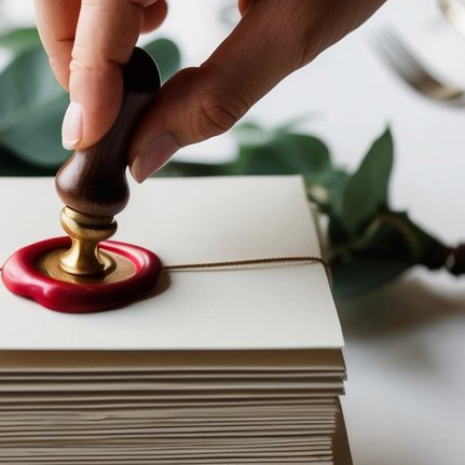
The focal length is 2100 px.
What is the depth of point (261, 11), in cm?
62.9
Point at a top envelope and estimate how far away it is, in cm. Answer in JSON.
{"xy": [37, 333], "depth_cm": 53.9}
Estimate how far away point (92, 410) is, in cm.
54.0
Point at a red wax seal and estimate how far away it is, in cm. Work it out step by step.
Position in the image: (81, 291)
Endpoints: (2, 275), (158, 276)
Span in the image = √((158 - 2)² + (276 - 275)²) = 156 px
True span ≈ 4.1 cm
Depth = focal length · true span / span in the image = 2100 · 4.1 / 156 = 55.2 cm
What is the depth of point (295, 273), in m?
0.567
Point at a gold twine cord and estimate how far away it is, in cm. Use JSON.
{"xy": [166, 269], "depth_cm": 57.3}
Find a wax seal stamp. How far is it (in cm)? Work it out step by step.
Position in the image: (94, 221)
Endpoints: (65, 311), (146, 54)
Span in the image = √((146 - 65)² + (311 - 54)²) = 269 px
True span ≈ 7.3 cm
Depth = focal length · true span / span in the image = 2100 · 7.3 / 269 = 57.0 cm
